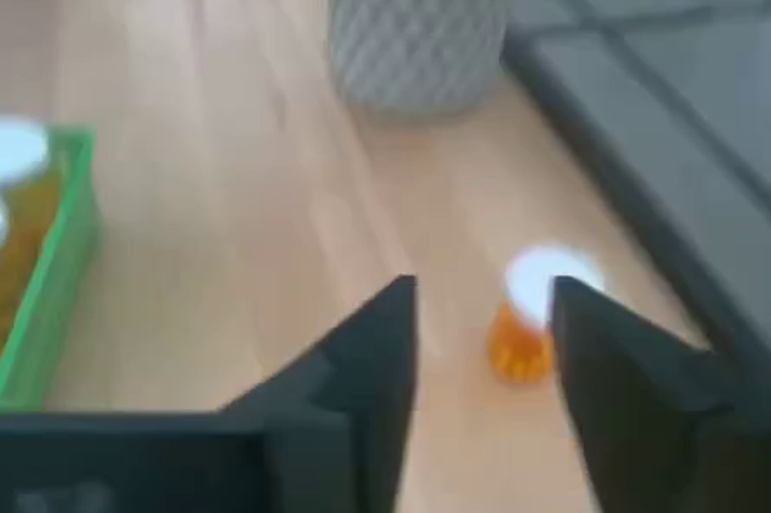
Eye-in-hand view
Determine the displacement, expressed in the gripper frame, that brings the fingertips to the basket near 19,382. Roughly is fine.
Left 17 cm, down 8 cm, forward 9 cm
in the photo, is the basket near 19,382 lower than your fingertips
Yes
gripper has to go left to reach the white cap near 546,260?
No
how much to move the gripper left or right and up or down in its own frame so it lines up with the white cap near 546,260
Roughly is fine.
Right 5 cm, down 6 cm
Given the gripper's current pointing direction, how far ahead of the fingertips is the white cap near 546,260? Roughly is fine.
About 15 cm
